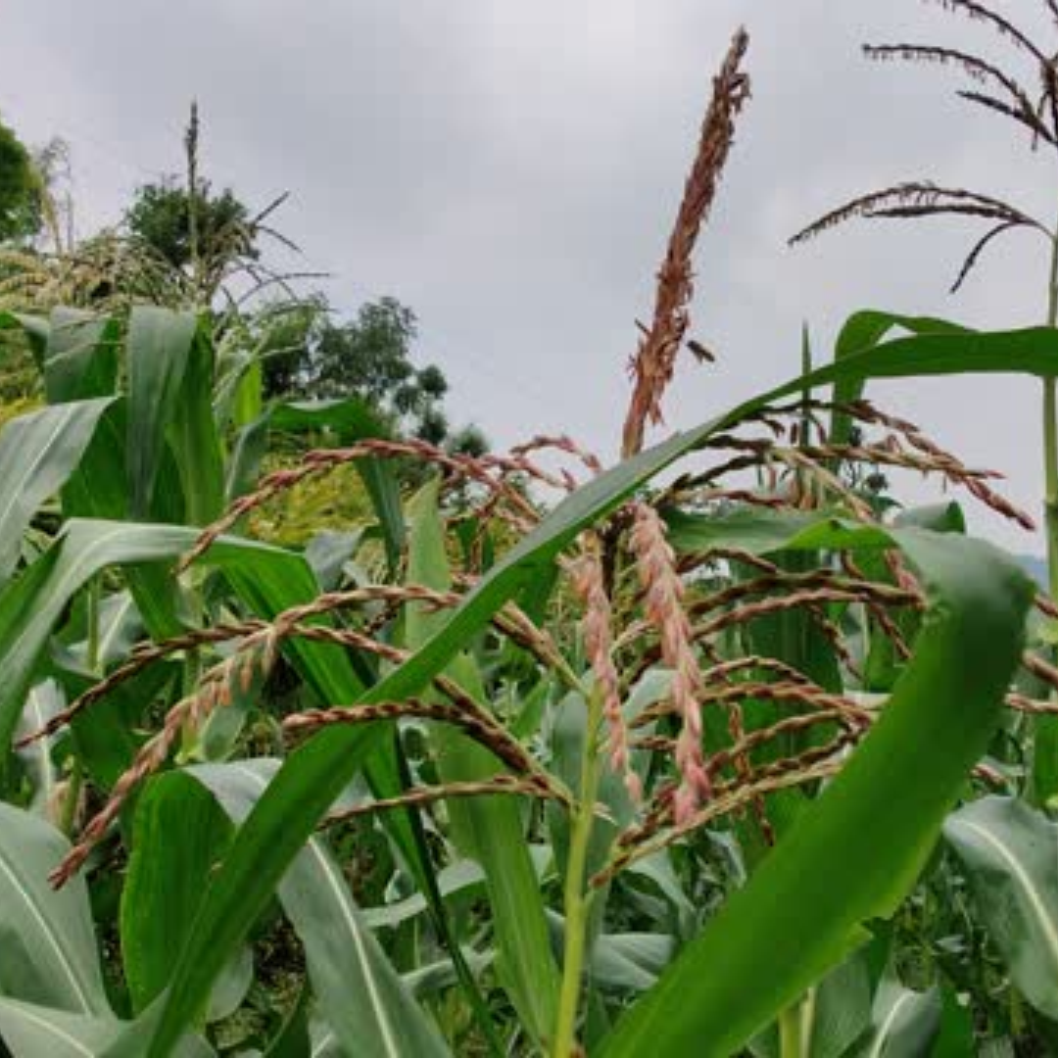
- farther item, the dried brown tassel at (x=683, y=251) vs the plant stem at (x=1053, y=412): plant stem
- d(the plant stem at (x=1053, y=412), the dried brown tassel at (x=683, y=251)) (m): 0.541
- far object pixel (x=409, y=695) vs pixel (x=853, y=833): pixel (x=409, y=695)
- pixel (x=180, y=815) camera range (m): 1.026
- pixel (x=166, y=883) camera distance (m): 1.020
